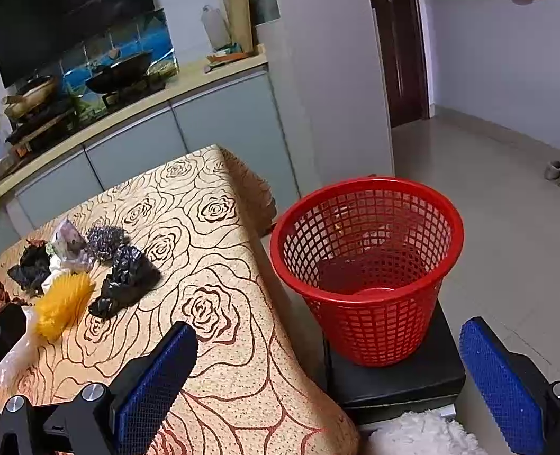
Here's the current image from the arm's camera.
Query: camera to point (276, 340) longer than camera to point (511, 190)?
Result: nope
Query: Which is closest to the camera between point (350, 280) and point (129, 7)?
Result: point (350, 280)
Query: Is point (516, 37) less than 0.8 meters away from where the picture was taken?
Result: nope
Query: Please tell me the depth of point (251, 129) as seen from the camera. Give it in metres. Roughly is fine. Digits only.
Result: 1.2
